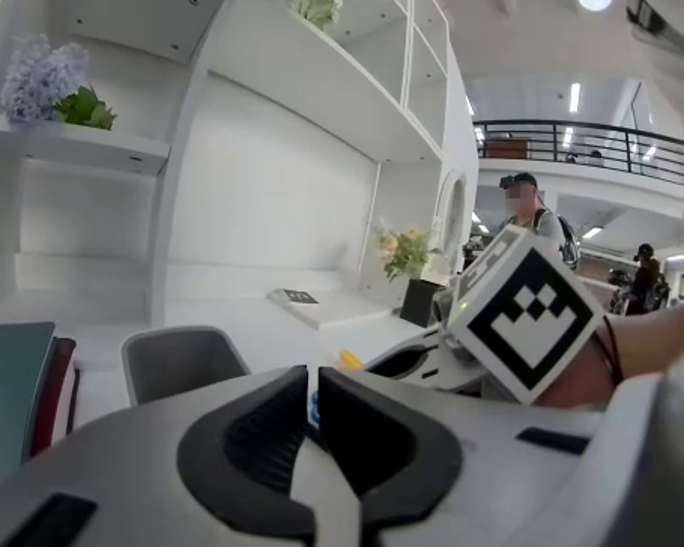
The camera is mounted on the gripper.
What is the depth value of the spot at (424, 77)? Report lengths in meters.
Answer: Close to 0.635 m.
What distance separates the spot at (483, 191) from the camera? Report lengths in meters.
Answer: The depth is 4.136 m.
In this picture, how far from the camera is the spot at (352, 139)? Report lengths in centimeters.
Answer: Depth: 63.7 cm.
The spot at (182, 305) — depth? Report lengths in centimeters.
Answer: Roughly 39.3 cm.
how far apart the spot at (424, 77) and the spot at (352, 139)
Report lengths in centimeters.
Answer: roughly 38.8 cm
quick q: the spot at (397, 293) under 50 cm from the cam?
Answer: no
